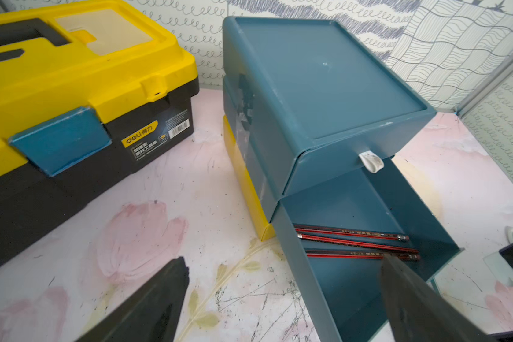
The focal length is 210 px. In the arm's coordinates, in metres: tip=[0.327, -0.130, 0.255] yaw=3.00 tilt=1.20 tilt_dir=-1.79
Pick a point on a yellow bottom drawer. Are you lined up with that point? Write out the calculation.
Yellow bottom drawer: at (244, 171)
Going straight down, the gripper lands at: (249, 321)
Gap right in the image ≈ -0.030 m
Gap up in the image ≈ 0.161 m
Image right, in the arm's axes = (cos(yaw), sin(yaw)) = (cos(3.00), sin(3.00)) = (-0.990, 0.141)
Image up, in the arm's axes = (-sin(yaw), cos(yaw)) = (-0.141, -0.990)
Move = gap right * image right + gap up * image up = -0.030 * (-0.990, 0.141) + 0.161 * (-0.141, -0.990) = (0.007, -0.164) m
Goal = tip + move = (0.327, -0.130) + (0.007, -0.164) = (0.334, -0.294) m
Length of the move = sqrt(0.007^2 + (-0.164)^2) = 0.164 m
Lined up (within 0.02 m)? 0.164 >= 0.02, so no
